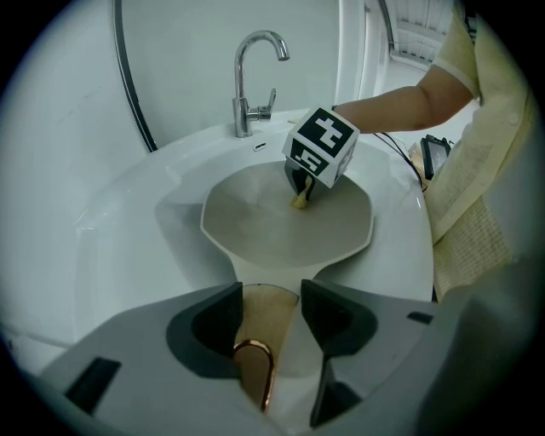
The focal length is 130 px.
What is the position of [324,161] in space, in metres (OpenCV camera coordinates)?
(0.060, -0.065, 0.135)

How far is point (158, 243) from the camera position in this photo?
137mm

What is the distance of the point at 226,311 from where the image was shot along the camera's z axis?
0.07 meters

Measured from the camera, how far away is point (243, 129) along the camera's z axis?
0.32 metres

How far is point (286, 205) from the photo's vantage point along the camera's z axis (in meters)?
0.32

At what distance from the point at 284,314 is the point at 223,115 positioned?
0.61 m

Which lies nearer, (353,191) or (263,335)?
(263,335)

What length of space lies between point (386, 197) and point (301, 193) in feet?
0.62

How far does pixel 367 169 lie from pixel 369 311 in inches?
18.06

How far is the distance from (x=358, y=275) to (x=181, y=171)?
0.35m

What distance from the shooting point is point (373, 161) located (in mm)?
365

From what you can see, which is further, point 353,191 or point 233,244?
point 353,191

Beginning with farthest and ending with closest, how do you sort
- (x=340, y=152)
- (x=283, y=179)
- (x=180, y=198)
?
(x=283, y=179)
(x=180, y=198)
(x=340, y=152)

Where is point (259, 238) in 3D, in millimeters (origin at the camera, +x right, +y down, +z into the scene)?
(-27, 40, 253)

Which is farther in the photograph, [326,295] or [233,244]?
[233,244]

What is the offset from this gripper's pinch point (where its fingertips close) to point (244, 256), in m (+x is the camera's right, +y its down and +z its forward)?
(-0.041, -0.007, 0.038)

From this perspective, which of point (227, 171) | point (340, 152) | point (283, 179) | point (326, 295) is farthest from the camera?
point (283, 179)

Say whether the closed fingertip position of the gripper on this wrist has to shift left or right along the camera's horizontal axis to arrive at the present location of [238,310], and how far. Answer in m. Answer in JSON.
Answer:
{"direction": "left", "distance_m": 0.035}

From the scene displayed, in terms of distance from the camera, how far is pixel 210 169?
26.0cm

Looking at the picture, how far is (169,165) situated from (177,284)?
0.27 meters

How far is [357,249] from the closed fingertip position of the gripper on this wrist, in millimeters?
98

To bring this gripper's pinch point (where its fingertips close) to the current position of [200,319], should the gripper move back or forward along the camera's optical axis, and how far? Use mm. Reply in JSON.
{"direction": "back", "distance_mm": 63}

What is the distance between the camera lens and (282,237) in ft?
0.84

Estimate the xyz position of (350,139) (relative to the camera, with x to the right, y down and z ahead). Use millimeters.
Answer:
(91, -92, 124)

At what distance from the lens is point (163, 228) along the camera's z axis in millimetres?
156

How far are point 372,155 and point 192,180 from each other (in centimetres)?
57.1

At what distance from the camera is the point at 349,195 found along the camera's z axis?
0.23 meters
